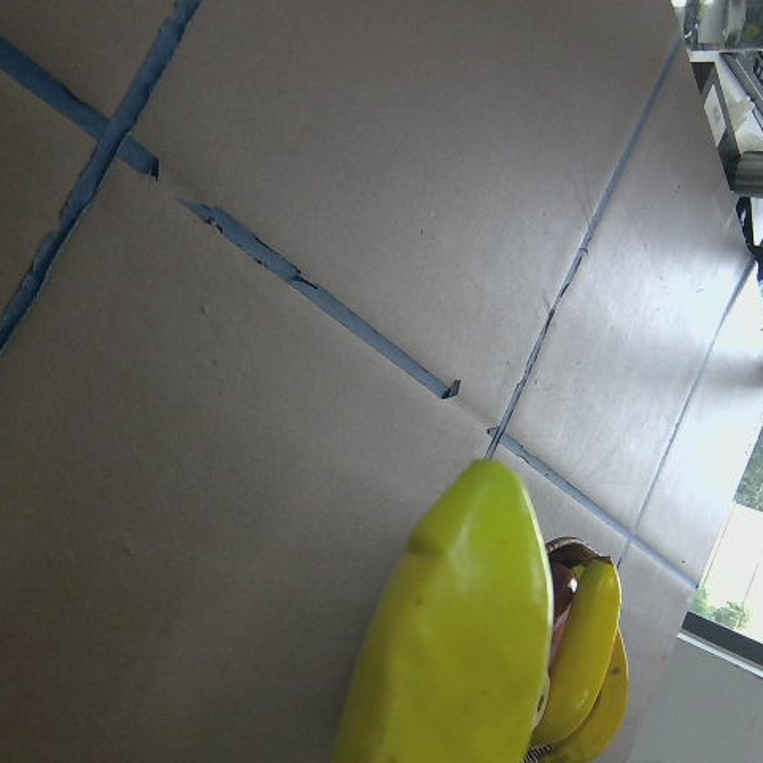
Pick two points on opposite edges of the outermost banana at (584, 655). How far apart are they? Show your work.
True size ≈ 4.2 cm
Opposite edges: (561, 649), (608, 663)
Size in pixels = sqrt((608 - 561)^2 + (663 - 649)^2) = 49 px
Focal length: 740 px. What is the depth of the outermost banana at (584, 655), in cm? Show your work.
Depth = focal length * true size / size in pixels = 740 * 4.2 / 49 = 63.4 cm
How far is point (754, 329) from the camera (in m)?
1.072
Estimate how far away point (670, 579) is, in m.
1.090
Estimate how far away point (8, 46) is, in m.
0.270
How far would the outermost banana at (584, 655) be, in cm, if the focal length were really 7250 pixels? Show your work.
Depth = focal length * true size / size in pixels = 7250 * 4.2 / 49 = 621.4 cm
